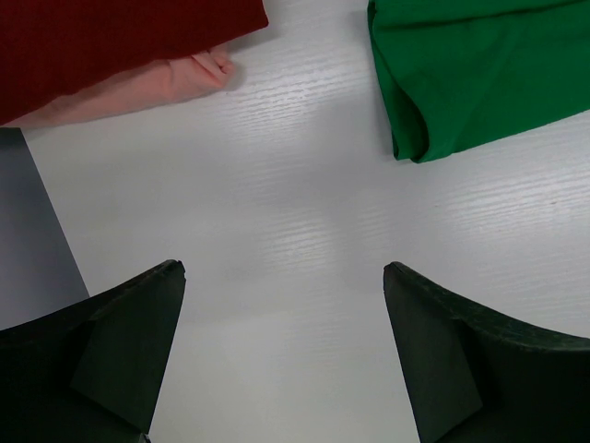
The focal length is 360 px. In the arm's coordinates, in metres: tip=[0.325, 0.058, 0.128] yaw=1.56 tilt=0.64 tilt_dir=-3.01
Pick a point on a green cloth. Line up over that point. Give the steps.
Green cloth: pixel (474, 73)
Spot straight below the gripper: (306, 209)
Error right in the image: about 0.099 m
Error up in the image: about 0.086 m
Image right, in the arm's axes = (cos(yaw), sin(yaw)) = (cos(1.56), sin(1.56)) = (0.011, 1.000)
Image up, in the arm's axes = (-sin(yaw), cos(yaw)) = (-1.000, 0.011)
Move = error right * image right + error up * image up = 0.099 * (0.011, 1.000) + 0.086 * (-1.000, 0.011) = (-0.085, 0.100) m
New position = tip + move = (0.325, 0.058) + (-0.085, 0.100) = (0.240, 0.158) m
Distance to move = sqrt((-0.085)^2 + 0.100^2) = 0.131 m
Lined up to begin with (within 0.02 m)? 0.131 >= 0.02, so no
